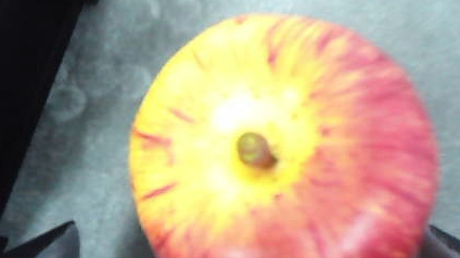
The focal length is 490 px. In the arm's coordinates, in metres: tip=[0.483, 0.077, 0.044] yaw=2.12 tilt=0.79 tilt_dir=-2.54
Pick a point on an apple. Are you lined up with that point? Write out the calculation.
Apple: at (284, 166)
Going straight down, the gripper lands at: (253, 234)
Gap right in the picture ≈ 0.008 m
Gap up in the picture ≈ 0.005 m
Picture right, in the arm's axes = (cos(yaw), sin(yaw)) = (cos(2.12), sin(2.12)) = (-0.522, 0.853)
Picture up, in the arm's axes = (-sin(yaw), cos(yaw)) = (-0.853, -0.522)
Move = gap right × picture right + gap up × picture up = 0.008 × (-0.522, 0.853) + 0.005 × (-0.853, -0.522) = (-0.008, 0.004) m
Target = tip + move = (0.483, 0.077) + (-0.008, 0.004) = (0.475, 0.081) m
Length of the move = √((-0.008)² + 0.004²) = 0.009 m
Lined up (within 0.02 m)? 0.009 < 0.02, so yes
